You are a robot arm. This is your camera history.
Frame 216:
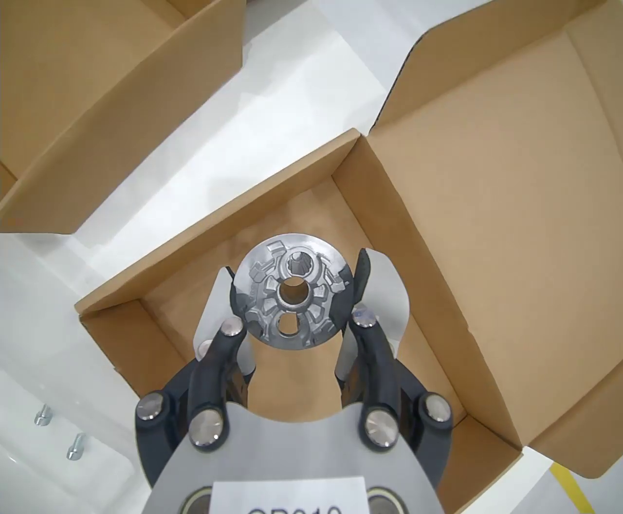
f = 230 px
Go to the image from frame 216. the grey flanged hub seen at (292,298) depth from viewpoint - 11.7 centimeters.
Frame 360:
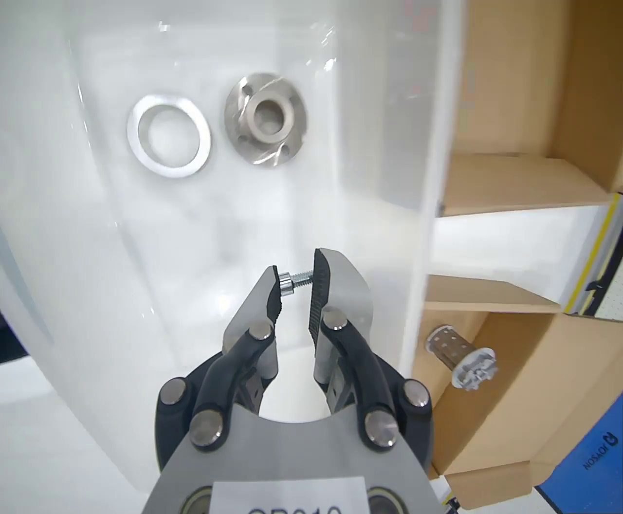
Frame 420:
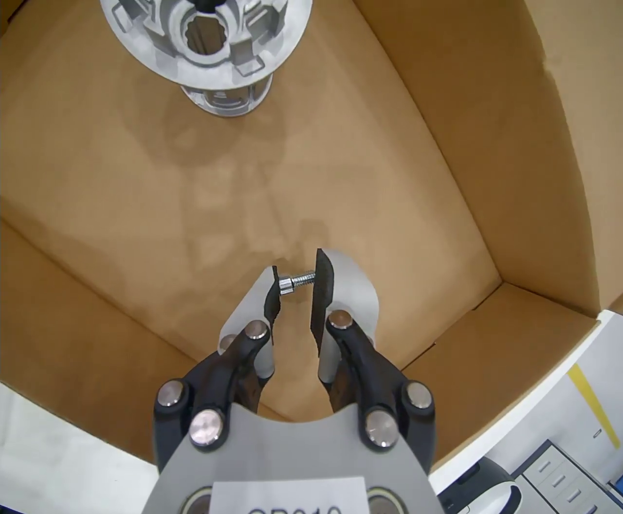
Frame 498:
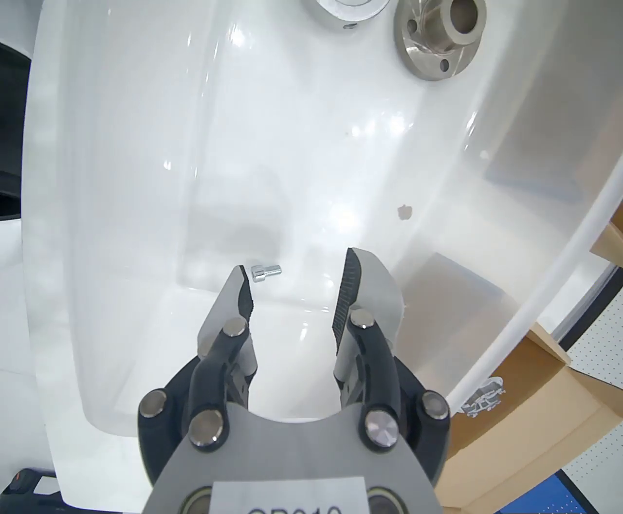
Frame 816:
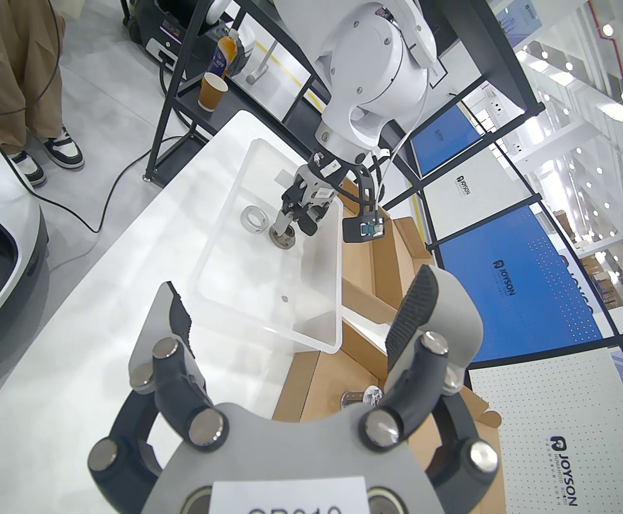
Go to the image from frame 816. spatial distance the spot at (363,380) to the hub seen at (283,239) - 28.5 centimeters.
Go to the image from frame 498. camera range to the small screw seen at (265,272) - 17.8 centimeters.
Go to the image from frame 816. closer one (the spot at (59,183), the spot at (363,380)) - The spot at (363,380).
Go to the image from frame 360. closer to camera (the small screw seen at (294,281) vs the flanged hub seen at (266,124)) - The small screw.
